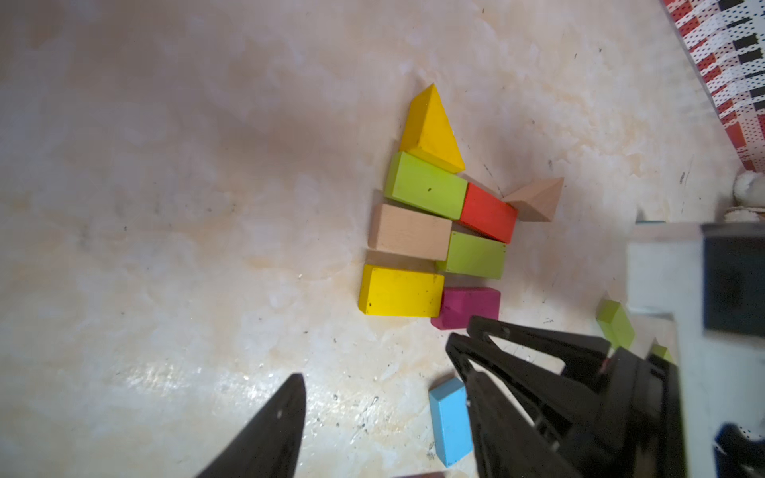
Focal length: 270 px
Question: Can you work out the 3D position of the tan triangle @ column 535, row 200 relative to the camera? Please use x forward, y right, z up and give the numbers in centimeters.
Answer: (22.0, 12.2, 2.8)

